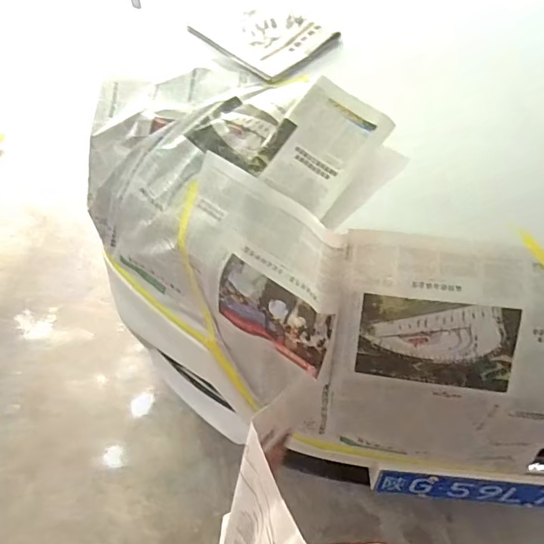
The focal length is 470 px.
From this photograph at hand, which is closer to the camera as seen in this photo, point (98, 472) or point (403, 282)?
point (403, 282)

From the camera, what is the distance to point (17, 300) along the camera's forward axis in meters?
2.080

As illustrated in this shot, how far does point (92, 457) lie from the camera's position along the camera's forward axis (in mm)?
1544

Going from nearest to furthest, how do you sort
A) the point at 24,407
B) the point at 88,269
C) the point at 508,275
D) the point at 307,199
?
the point at 508,275, the point at 307,199, the point at 24,407, the point at 88,269

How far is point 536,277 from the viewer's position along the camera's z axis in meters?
0.663

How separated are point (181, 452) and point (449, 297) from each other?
1.188m

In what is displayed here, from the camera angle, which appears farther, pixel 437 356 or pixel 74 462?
pixel 74 462

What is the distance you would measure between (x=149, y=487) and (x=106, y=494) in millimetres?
131

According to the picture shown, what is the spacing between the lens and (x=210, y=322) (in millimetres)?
847

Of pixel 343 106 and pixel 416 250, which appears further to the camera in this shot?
pixel 343 106

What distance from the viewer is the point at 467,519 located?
1318mm

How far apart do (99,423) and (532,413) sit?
4.588 ft

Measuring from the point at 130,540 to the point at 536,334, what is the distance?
4.300ft

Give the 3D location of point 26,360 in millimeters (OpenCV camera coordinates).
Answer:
(-973, 350, 1872)

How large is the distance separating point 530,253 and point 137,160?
0.675 m

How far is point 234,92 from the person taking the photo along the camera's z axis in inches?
34.96

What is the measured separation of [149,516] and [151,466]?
149 mm

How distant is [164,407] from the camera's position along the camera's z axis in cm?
163.7

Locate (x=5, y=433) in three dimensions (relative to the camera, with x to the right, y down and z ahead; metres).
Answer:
(-0.926, 0.563, 1.638)

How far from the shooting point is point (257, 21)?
1.011 meters

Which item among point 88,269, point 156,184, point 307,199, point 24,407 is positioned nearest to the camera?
point 307,199

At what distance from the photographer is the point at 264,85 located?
0.898 m

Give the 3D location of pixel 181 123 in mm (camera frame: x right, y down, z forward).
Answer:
(-164, -270, 872)
